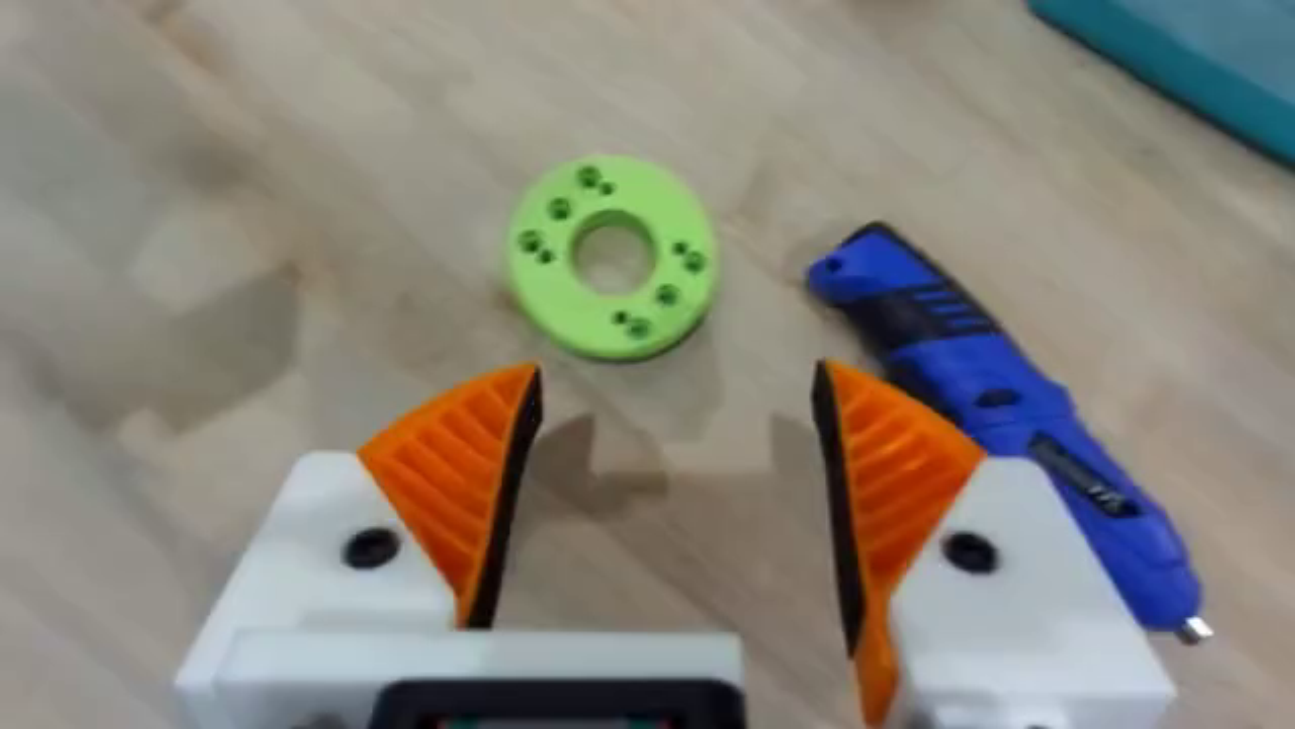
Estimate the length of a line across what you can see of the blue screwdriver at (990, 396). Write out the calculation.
Physical span ≈ 18.7 cm
Edges: (837, 249), (1200, 598)
Span in the image = √((1200 - 837)² + (598 - 249)²) = 504 px
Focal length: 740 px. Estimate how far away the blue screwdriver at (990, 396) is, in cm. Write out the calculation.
Distance from the camera = focal length × physical span / span in the image = 740 × 18.7 / 504 = 27.5 cm
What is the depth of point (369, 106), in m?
0.33
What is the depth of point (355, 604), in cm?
12.3
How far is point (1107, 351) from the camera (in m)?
0.35
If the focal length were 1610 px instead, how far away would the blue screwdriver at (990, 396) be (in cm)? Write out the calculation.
Distance from the camera = focal length × physical span / span in the image = 1610 × 18.7 / 504 = 59.7 cm
